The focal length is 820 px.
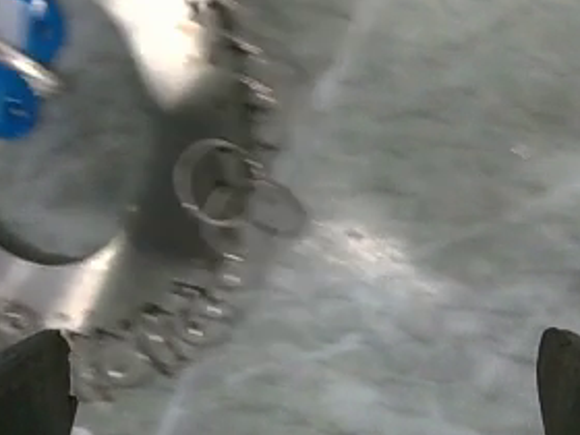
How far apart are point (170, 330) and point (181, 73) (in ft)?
0.248

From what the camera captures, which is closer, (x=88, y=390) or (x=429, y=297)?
(x=429, y=297)

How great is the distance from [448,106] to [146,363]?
4.83 inches

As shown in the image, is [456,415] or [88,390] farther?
[88,390]

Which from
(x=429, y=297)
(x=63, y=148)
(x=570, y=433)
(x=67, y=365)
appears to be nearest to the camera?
(x=570, y=433)

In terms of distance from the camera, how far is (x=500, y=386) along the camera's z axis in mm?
202

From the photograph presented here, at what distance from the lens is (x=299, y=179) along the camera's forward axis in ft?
0.703

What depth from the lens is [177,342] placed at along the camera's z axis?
0.244 metres

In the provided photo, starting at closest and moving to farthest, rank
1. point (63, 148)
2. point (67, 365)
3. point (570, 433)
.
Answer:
point (570, 433), point (67, 365), point (63, 148)

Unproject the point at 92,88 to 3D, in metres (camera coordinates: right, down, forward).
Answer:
(-0.056, -0.037, 0.237)

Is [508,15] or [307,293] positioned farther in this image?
[307,293]

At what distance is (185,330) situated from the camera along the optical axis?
0.791 ft

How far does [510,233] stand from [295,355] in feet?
0.231

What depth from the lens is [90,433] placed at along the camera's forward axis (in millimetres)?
268

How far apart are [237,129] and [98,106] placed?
0.046 metres

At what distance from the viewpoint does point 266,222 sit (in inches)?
8.72

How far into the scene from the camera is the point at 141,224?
9.44 inches

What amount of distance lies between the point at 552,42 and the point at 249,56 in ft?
0.250

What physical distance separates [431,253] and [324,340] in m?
0.040

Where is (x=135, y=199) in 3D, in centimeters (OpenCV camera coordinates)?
(-4.5, -0.5, 23.9)

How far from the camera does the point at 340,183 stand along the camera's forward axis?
0.209 metres

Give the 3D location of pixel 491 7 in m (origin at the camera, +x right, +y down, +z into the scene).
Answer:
(0.046, -0.047, 0.184)

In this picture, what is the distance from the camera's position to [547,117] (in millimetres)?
183
